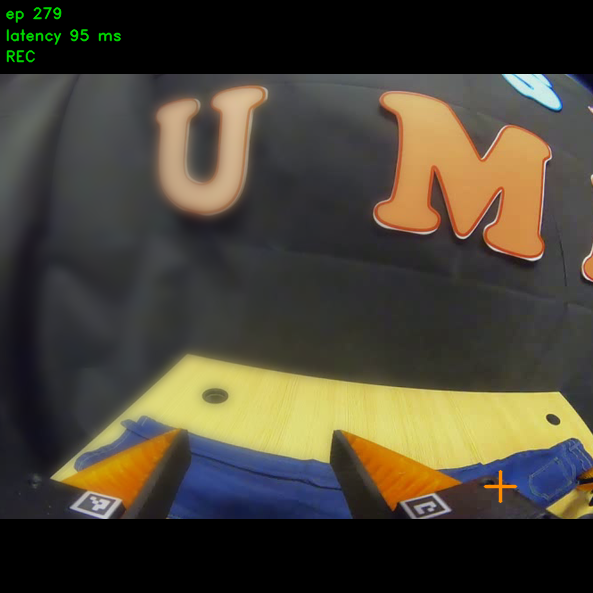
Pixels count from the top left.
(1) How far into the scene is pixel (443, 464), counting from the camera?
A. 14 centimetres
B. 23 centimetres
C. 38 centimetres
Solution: C
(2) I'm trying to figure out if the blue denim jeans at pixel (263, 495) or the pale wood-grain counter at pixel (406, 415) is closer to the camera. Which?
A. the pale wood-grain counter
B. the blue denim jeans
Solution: B
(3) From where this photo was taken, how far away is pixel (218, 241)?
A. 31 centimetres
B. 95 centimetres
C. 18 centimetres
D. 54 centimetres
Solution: D
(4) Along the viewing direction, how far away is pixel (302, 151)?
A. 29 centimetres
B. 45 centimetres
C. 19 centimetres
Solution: B
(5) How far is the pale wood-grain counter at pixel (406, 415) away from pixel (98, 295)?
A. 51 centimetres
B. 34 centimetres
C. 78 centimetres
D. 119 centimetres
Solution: C
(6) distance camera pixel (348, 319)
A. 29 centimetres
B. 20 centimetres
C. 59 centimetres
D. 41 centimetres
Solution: C
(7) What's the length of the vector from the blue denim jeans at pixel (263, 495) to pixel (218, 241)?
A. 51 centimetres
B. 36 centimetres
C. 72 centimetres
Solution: A
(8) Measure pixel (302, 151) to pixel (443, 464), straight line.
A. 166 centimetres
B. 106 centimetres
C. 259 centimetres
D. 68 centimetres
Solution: D
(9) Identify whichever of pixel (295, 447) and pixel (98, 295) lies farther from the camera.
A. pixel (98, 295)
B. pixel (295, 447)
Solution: A
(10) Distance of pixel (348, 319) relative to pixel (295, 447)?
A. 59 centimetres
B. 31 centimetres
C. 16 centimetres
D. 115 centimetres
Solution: B
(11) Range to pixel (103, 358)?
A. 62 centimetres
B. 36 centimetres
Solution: A
